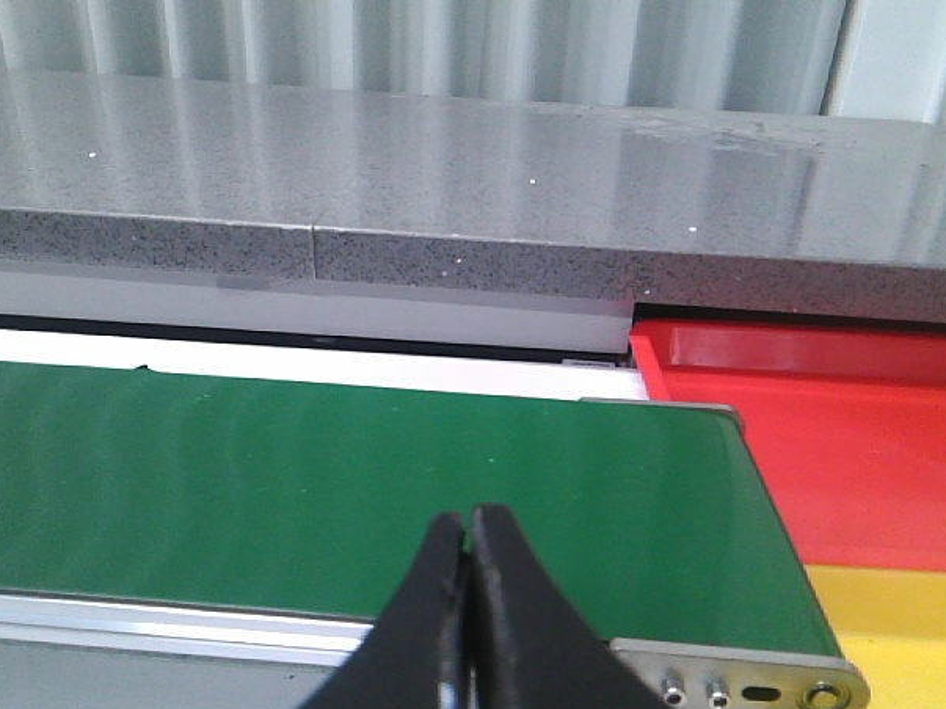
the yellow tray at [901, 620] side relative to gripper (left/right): right
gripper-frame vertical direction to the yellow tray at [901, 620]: down
